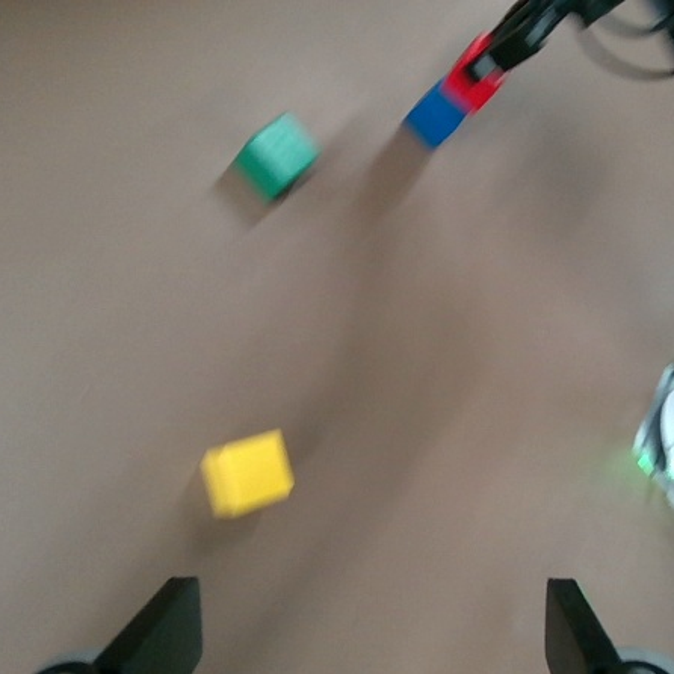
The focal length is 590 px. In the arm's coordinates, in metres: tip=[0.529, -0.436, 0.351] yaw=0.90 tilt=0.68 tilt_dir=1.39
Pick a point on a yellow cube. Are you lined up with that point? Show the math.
Yellow cube: pixel (248, 476)
Where the gripper would land if it went straight down: (130, 534)
Error right in the picture: about 0.080 m
Error up in the picture: about 0.044 m
Picture right, in the arm's axes = (cos(yaw), sin(yaw)) = (cos(0.90), sin(0.90)) = (0.622, 0.783)
Picture up, in the arm's axes = (-sin(yaw), cos(yaw)) = (-0.783, 0.622)
Move = error right * picture right + error up * picture up = 0.080 * (0.622, 0.783) + 0.044 * (-0.783, 0.622) = (0.015, 0.090) m
Goal = tip + move = (0.529, -0.436) + (0.015, 0.090) = (0.544, -0.346) m
Distance to move = sqrt(0.015^2 + 0.090^2) = 0.091 m
Lined up (within 0.02 m)? 0.091 >= 0.02, so no
